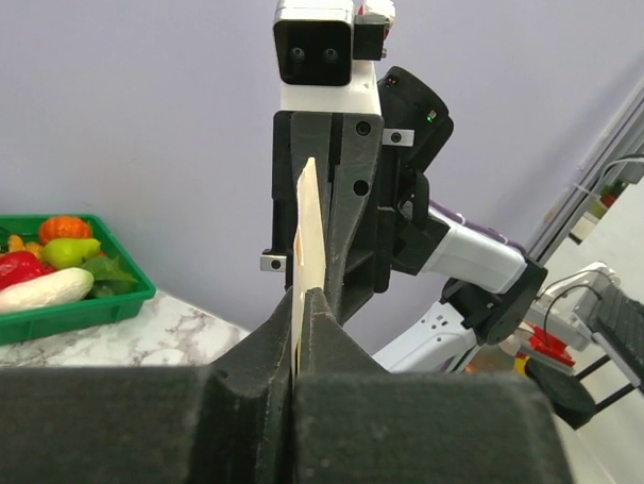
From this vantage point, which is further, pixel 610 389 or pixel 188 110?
pixel 610 389

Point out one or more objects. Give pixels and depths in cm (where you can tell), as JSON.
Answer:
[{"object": "tray", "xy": [66, 309], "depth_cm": 58.3}, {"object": "letter", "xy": [305, 228]}]

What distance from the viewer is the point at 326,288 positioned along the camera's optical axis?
0.182 meters

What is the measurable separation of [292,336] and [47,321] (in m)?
0.624

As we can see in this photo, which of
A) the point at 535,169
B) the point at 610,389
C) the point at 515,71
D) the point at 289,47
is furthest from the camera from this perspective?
the point at 610,389

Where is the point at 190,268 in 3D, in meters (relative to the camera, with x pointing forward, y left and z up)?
(0.840, 0.265, -0.054)

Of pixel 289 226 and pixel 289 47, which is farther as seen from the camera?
pixel 289 226

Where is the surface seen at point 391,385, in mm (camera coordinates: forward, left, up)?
(32, -5, -11)

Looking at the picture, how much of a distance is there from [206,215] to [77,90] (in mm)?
308

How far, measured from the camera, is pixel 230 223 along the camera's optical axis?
79.4cm

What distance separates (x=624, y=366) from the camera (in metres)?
0.543

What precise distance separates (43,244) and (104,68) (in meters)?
0.319

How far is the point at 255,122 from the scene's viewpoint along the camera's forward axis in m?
0.717

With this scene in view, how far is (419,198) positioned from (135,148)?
0.602 metres

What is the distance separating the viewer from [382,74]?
0.664m

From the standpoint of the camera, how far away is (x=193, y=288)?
0.857 meters

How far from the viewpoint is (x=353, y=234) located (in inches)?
7.92

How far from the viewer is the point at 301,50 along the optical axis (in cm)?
22.3
